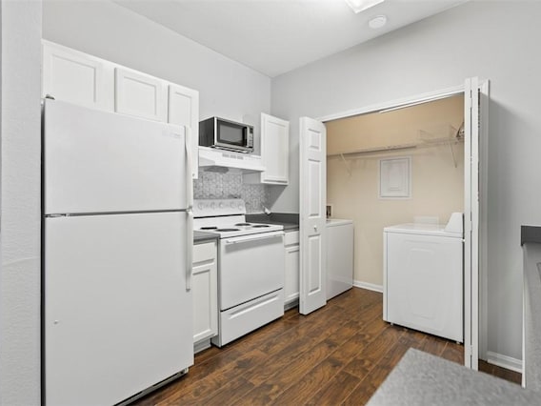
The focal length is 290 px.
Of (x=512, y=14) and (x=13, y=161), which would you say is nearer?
(x=13, y=161)

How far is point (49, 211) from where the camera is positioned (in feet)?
4.62

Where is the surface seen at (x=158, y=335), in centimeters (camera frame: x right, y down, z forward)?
(-67, 80, 180)

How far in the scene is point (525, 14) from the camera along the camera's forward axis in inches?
76.3

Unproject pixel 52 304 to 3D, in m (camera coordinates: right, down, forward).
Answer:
(-1.01, 0.47, 1.42)

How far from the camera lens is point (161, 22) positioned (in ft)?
8.58

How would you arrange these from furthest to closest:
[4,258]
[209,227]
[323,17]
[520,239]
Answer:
[209,227]
[323,17]
[520,239]
[4,258]

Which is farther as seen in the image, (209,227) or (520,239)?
(209,227)

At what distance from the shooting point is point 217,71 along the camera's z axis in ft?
10.3

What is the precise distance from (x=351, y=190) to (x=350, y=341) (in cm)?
208

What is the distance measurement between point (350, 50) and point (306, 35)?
505 millimetres

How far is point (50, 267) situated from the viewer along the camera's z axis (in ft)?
4.62

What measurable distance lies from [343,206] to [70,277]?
3217 mm

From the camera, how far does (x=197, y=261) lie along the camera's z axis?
216 cm

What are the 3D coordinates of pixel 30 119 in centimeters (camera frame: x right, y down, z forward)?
(-105, -37, 134)

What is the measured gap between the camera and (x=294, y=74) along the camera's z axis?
3451 mm

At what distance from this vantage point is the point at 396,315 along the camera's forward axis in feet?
8.56

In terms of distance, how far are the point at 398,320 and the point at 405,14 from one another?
2.62 metres

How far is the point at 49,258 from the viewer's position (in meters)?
1.41

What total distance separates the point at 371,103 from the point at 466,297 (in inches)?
72.4

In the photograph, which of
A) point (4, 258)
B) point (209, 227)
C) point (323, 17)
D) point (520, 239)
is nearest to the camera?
point (4, 258)

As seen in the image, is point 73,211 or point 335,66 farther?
point 335,66

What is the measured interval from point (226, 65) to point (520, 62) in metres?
2.60
